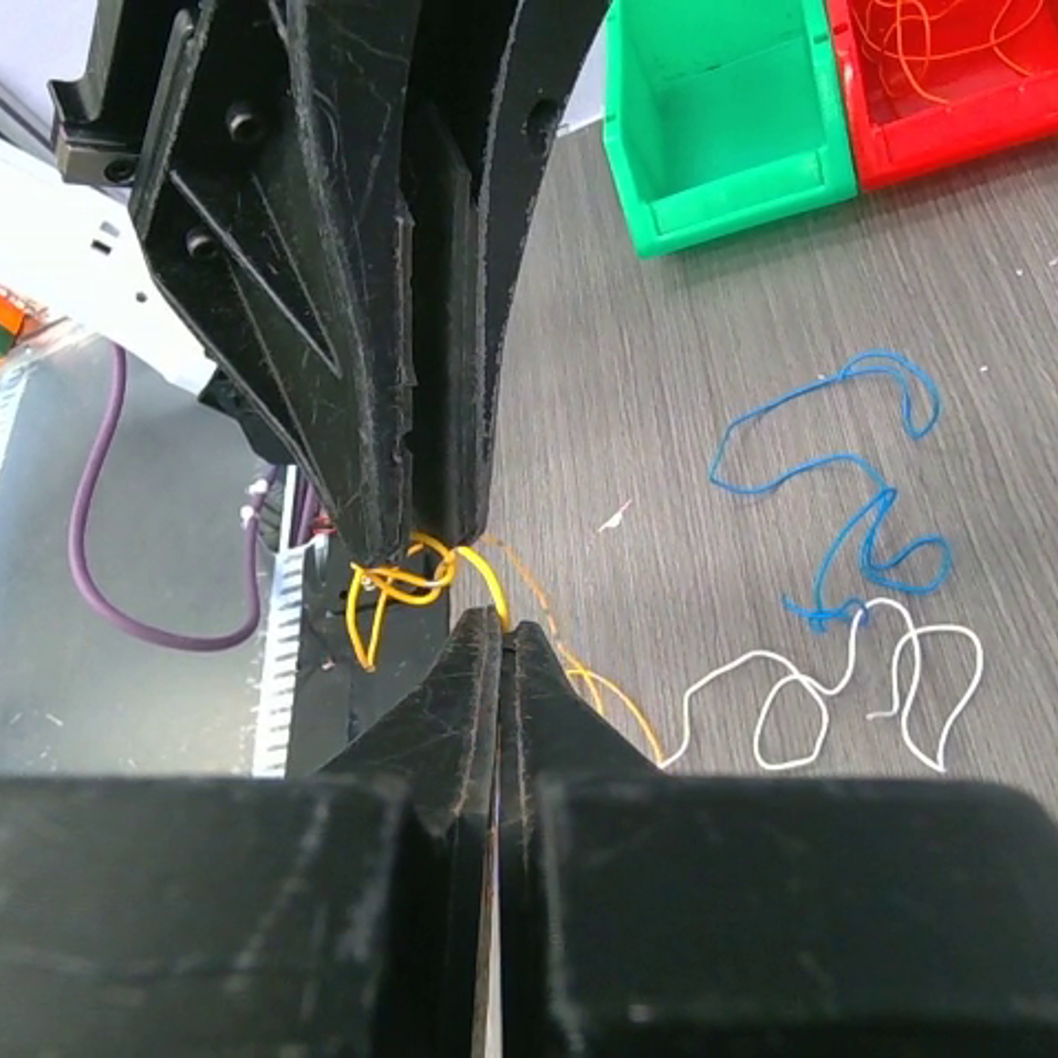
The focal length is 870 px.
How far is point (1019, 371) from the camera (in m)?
0.389
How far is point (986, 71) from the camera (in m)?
0.463
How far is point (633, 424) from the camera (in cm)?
47.4
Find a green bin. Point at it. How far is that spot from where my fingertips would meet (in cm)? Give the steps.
Where the fingertips would meet: at (500, 632), depth: about 14.9 cm
Green bin: at (726, 142), depth: about 53.2 cm
Forward = object depth - fingertip depth = 53.2 - 14.9 = 38.3 cm
Right of the fingertips: about 13.3 cm
Down from the fingertips: about -25.7 cm
Total distance = sqrt(forward^2 + right^2 + down^2) = sqrt(38.3^2 + 13.3^2 + (-25.7)^2) = 48.0 cm
